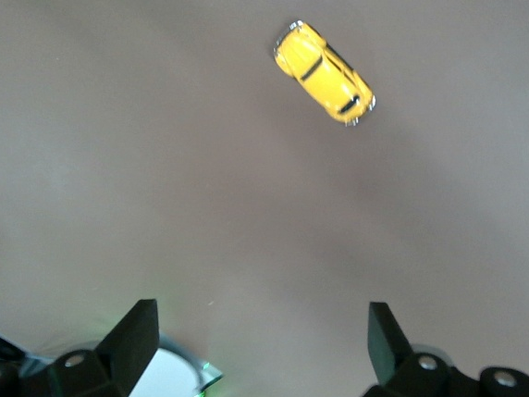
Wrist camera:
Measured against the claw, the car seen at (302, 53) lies right.
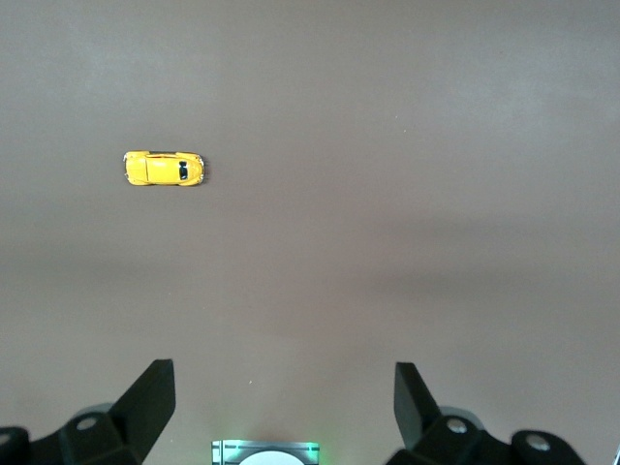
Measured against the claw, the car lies left.
